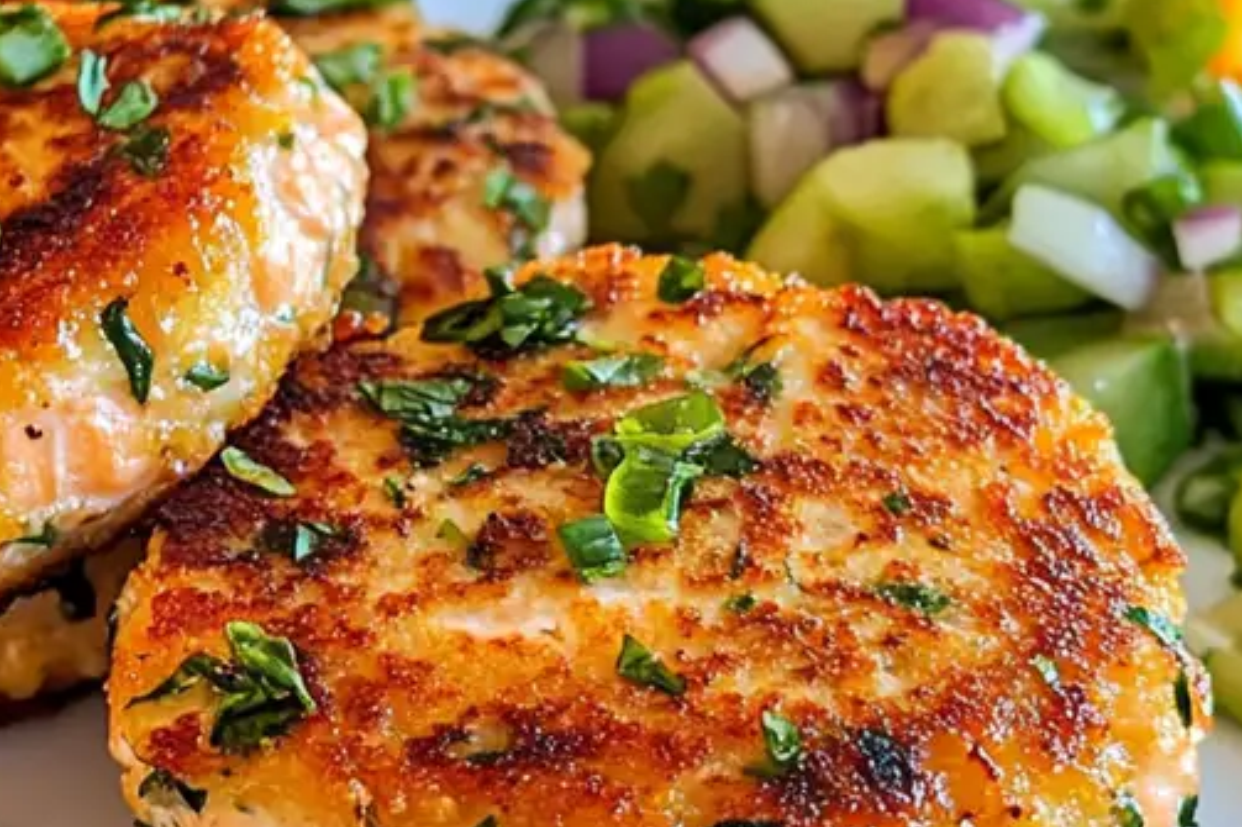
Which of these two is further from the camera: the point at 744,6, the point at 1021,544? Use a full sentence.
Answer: Of the point at 744,6 and the point at 1021,544, the one with the larger depth is the point at 744,6.
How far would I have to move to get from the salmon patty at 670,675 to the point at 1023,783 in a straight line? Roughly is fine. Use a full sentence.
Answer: The vector from the salmon patty at 670,675 to the point at 1023,783 has a length of 3 cm.
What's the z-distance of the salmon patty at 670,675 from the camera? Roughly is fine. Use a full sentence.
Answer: The salmon patty at 670,675 has a depth from the camera of 29 cm.
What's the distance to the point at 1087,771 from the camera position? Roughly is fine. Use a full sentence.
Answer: The point at 1087,771 sits 29 cm from the camera.
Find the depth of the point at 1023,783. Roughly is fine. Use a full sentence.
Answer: From the lens, the point at 1023,783 is about 29 cm away.
